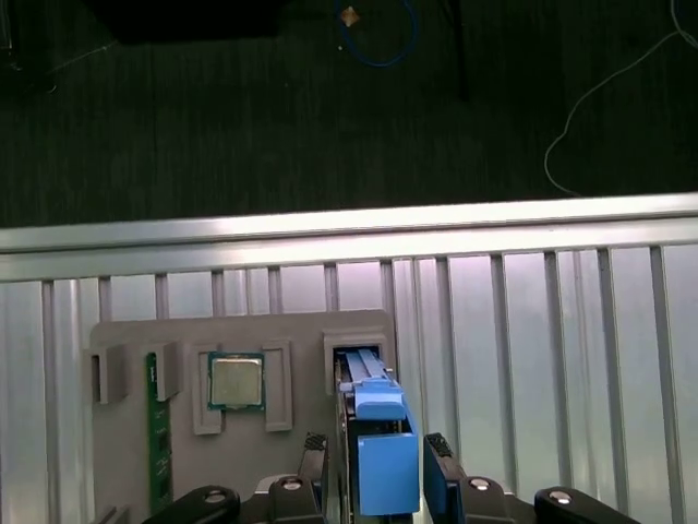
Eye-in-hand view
**If the camera wanted to lean toward the square silver processor chip located at x=236, y=376, which way would it lean, right or left?**
left

**If this photo were mirrored left to right, would the narrow green memory stick located at x=158, y=409 end up on the left half?**
no

